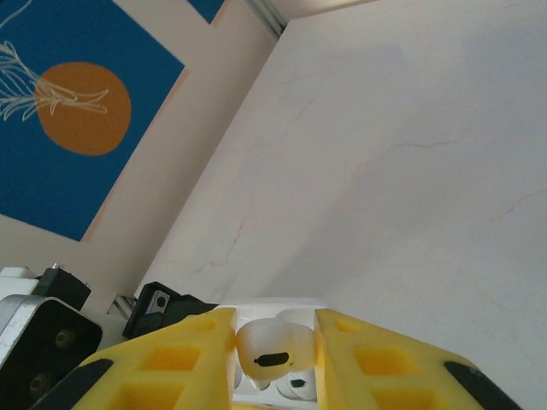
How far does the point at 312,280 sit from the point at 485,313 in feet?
0.64

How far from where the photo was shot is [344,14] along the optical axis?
0.66 metres

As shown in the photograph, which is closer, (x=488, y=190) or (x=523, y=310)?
(x=523, y=310)

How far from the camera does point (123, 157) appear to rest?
65.9cm

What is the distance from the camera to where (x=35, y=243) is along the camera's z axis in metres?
0.59

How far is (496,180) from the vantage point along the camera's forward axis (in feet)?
1.16

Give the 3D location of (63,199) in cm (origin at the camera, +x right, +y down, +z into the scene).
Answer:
(-37.7, -0.8, 60.5)

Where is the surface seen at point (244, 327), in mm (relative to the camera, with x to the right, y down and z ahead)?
(-7, 33, 89)

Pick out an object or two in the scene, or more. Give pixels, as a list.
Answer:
- case [273, 305]

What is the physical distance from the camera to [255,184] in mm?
595

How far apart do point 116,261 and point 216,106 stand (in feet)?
1.33

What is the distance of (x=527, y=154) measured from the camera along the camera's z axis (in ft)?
1.14

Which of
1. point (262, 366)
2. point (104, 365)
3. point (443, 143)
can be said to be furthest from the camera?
point (443, 143)

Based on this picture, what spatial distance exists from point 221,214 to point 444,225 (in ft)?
1.23

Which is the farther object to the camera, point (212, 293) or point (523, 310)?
point (212, 293)

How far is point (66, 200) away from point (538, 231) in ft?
2.27

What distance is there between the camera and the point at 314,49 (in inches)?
26.33

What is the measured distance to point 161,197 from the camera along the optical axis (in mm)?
732
